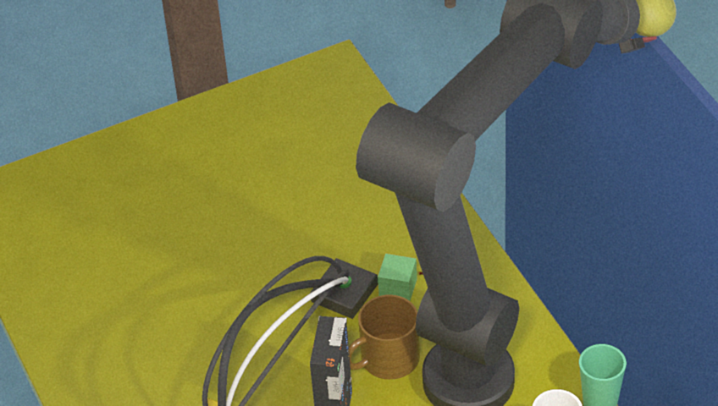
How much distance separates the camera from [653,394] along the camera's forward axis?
12.144ft

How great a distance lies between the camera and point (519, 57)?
2739mm

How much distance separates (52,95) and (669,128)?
202.1cm

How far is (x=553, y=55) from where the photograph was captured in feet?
9.31

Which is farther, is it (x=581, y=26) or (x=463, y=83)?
(x=581, y=26)

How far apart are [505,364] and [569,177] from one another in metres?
0.77

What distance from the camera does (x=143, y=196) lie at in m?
3.31

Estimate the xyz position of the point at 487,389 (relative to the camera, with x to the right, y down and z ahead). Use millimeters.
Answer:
(184, 268, 2970)

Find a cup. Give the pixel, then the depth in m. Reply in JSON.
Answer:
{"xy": [601, 375], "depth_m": 2.961}

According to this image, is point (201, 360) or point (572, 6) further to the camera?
point (201, 360)

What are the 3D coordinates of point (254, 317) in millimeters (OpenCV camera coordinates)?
(-158, 173, 3128)

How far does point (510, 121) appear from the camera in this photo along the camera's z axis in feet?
12.70

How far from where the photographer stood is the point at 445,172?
2.48 meters

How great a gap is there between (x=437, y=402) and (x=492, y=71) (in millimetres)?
548

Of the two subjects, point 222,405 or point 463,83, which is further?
point 222,405

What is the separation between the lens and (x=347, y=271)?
3.07 meters

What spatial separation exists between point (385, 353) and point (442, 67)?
6.382 ft

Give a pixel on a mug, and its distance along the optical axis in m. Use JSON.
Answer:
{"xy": [387, 337], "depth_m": 3.084}

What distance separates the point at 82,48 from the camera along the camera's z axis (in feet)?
16.27
